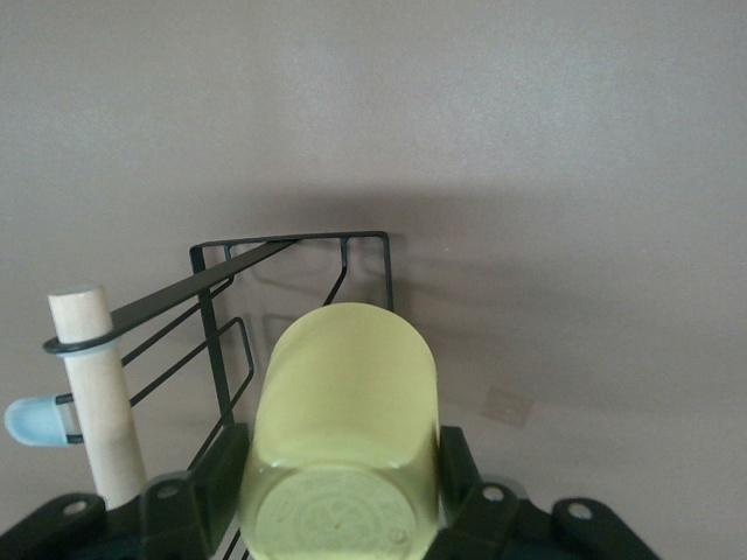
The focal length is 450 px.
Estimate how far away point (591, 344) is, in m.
0.28
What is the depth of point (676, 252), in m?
0.26
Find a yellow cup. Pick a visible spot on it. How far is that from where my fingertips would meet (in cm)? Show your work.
Where the fingertips would meet: pixel (346, 446), depth ≈ 16.4 cm
Yellow cup: pixel (341, 484), depth ≈ 11.8 cm
Ahead = object depth − fingertip depth = 11.8 − 16.4 = -4.6 cm
Right of the fingertips ≈ 0.2 cm
Down from the fingertips ≈ -0.6 cm
Straight-line distance = √(ahead² + right² + down²) = √((-4.6)² + 0.2² + (-0.6)²) = 4.6 cm
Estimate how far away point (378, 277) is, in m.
0.29
